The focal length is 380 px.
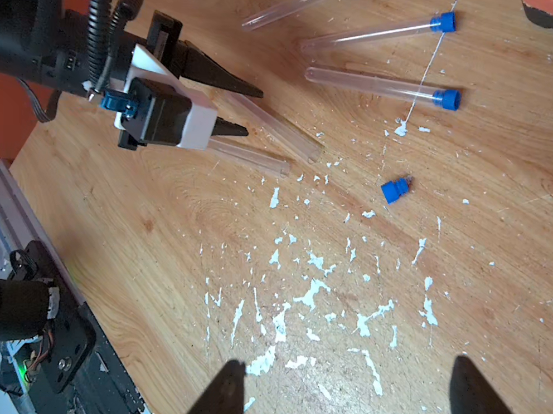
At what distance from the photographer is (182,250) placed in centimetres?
44.2

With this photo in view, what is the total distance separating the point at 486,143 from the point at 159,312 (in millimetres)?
363

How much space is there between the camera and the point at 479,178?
27.0cm

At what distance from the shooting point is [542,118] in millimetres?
249

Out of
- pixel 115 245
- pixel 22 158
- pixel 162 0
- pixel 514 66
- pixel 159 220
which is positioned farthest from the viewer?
pixel 22 158

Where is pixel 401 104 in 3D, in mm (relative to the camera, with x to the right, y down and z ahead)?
(114, -88, 320)

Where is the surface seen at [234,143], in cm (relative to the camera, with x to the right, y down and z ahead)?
(-4.3, -6.7, 42.7)

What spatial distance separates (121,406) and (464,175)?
0.406 metres

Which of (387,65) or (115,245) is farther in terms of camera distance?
(115,245)

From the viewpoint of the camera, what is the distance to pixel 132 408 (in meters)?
0.438

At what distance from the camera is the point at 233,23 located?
0.473 metres

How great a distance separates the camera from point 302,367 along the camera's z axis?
1.088ft

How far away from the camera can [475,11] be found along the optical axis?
29.3cm

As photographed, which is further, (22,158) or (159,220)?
(22,158)

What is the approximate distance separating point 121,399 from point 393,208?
34.3cm

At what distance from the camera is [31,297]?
0.510m

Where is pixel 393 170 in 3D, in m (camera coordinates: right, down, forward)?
(0.103, -0.030, 0.314)

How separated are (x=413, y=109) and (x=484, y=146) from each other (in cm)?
6.9

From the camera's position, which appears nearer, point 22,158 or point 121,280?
point 121,280

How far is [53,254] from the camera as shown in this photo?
22.75 inches

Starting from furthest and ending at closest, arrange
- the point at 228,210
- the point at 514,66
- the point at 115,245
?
the point at 115,245 > the point at 228,210 > the point at 514,66

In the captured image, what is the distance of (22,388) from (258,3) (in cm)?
52.2

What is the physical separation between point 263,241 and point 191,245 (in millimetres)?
95
